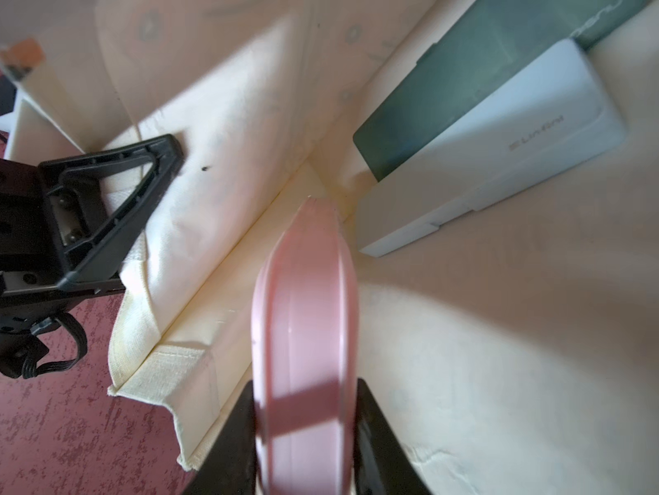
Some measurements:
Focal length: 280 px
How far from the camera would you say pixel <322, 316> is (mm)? Somewhere near 78 mm.
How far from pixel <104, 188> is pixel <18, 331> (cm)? Roughly 10.7 cm in a straight line.
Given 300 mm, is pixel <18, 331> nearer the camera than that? Yes.
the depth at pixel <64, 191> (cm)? About 13.0 cm.
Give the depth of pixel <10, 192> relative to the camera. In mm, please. Somewhere near 117 mm.
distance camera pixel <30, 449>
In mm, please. Somewhere near 399 mm.
